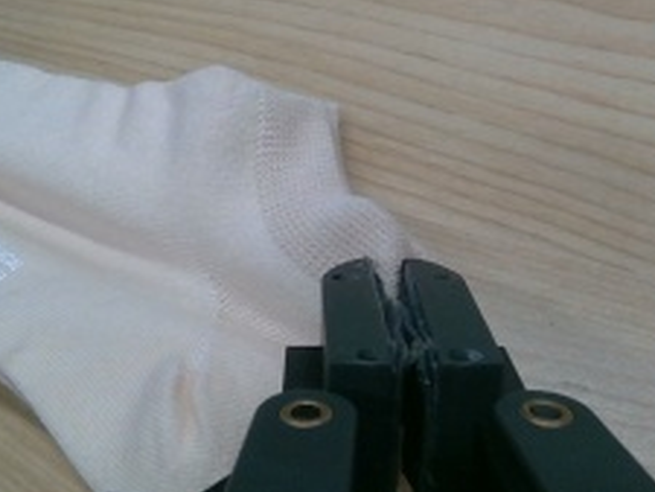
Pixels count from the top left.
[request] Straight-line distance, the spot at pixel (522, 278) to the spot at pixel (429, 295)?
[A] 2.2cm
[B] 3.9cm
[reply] B
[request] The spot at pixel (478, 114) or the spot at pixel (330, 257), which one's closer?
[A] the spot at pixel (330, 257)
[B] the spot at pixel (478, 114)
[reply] A
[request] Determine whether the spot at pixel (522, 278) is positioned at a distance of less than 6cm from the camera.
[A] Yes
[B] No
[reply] B
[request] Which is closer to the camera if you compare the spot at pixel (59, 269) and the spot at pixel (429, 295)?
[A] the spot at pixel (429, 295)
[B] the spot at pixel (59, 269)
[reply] A
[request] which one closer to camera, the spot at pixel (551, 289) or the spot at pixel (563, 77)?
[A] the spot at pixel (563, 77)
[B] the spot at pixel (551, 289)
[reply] B
